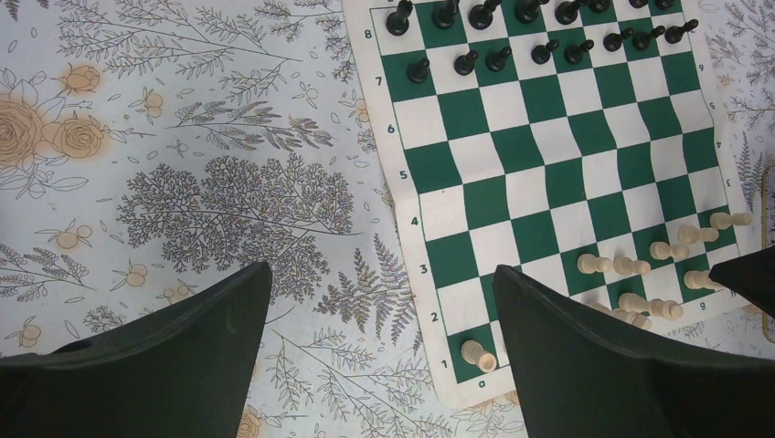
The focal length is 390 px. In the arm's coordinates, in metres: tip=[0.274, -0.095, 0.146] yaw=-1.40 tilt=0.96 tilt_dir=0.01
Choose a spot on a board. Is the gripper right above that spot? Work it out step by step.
Board: at (556, 160)
Where the gripper would land: (343, 262)
Gap right in the picture ≈ 0.175 m
Gap up in the picture ≈ 0.084 m
Picture right, in the arm's axes = (cos(yaw), sin(yaw)) = (cos(-1.40), sin(-1.40)) = (0.170, -0.985)
Picture up, in the arm's axes = (-sin(yaw), cos(yaw)) = (0.985, 0.170)
Move = gap right × picture right + gap up × picture up = 0.175 × (0.170, -0.985) + 0.084 × (0.985, 0.170) = (0.112, -0.158) m
New position = tip + move = (0.274, -0.095) + (0.112, -0.158) = (0.386, -0.253) m
Distance to move = √(0.112² + (-0.158)²) = 0.194 m
Lined up (within 0.02 m)? 0.194 ≥ 0.02, so no
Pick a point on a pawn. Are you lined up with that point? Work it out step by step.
Pawn: at (542, 50)
Where the gripper would land: (343, 262)
Gap right in the picture ≈ 0.161 m
Gap up in the picture ≈ 0.173 m
Picture right, in the arm's axes = (cos(yaw), sin(yaw)) = (cos(-1.40), sin(-1.40)) = (0.170, -0.985)
Picture up, in the arm's axes = (-sin(yaw), cos(yaw)) = (0.985, 0.170)
Move = gap right × picture right + gap up × picture up = 0.161 × (0.170, -0.985) + 0.173 × (0.985, 0.170) = (0.198, -0.129) m
New position = tip + move = (0.274, -0.095) + (0.198, -0.129) = (0.472, -0.224) m
Distance to move = √(0.198² + (-0.129)²) = 0.236 m
Lined up (within 0.02 m)? 0.236 ≥ 0.02, so no
